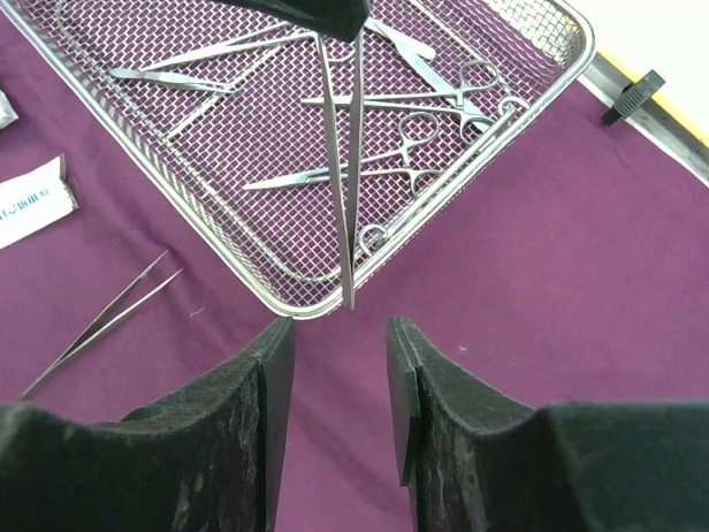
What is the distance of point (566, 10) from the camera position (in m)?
0.262

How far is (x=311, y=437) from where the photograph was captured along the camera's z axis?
28.3 centimetres

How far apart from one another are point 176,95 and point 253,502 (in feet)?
1.039

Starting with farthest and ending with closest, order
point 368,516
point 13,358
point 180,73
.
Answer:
point 180,73 → point 13,358 → point 368,516

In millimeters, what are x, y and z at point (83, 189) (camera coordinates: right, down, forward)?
(-190, -54, 318)

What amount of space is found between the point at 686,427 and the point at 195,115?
1.138 ft

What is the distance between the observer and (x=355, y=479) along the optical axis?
0.278 meters

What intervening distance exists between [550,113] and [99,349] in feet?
1.155

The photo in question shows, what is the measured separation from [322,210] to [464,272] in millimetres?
104

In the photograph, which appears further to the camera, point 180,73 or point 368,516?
point 180,73

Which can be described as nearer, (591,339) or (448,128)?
(591,339)

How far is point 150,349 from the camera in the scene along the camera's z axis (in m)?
0.298

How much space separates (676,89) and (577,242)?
0.386 feet

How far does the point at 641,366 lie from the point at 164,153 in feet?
1.164

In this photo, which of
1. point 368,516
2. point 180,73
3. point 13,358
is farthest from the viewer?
point 180,73

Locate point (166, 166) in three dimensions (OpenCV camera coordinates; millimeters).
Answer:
(-131, -69, 317)

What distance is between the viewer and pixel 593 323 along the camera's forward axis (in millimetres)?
294

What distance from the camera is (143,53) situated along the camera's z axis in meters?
0.339

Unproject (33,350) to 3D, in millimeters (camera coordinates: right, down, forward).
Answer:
(-212, 56, 299)

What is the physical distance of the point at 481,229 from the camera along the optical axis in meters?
0.309

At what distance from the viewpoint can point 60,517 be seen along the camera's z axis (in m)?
0.037

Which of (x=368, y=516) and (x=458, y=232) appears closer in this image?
(x=368, y=516)

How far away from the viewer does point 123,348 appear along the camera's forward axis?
298 millimetres
